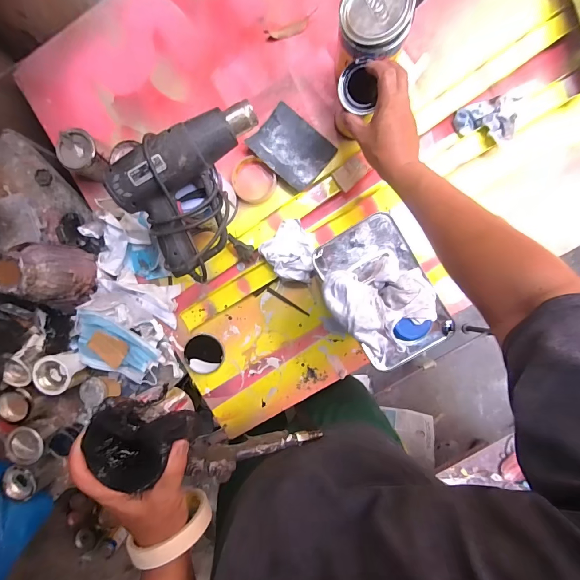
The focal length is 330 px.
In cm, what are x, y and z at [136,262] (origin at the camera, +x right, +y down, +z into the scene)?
(-30.3, -5.1, 65.5)

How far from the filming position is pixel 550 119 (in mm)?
563

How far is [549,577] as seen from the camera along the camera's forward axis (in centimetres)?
16.6

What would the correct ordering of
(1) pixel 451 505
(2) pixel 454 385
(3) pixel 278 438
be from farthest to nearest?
(2) pixel 454 385 → (3) pixel 278 438 → (1) pixel 451 505

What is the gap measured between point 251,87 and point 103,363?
0.607 m

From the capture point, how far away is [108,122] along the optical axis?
653mm

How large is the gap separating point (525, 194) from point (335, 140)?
13.94 inches

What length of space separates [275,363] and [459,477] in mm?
463

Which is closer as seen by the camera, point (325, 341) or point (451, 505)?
point (451, 505)

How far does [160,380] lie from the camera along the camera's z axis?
681 millimetres

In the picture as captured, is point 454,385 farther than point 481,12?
Yes

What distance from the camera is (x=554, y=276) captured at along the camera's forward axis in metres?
0.309

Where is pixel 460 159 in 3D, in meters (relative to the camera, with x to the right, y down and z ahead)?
(0.305, -0.232, 0.607)

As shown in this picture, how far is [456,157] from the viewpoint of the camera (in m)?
0.608

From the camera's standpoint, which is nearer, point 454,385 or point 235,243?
point 235,243

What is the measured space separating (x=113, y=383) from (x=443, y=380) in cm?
117.9

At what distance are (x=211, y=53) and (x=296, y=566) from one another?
780 mm

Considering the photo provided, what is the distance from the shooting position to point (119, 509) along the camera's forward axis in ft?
1.021

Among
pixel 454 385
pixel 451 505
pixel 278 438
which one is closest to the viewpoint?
pixel 451 505

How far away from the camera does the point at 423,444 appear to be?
46.84 inches

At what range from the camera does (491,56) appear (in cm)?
58.7

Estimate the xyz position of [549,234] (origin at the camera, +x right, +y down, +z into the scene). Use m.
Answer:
(0.462, -0.097, 0.598)

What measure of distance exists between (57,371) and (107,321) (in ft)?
0.468
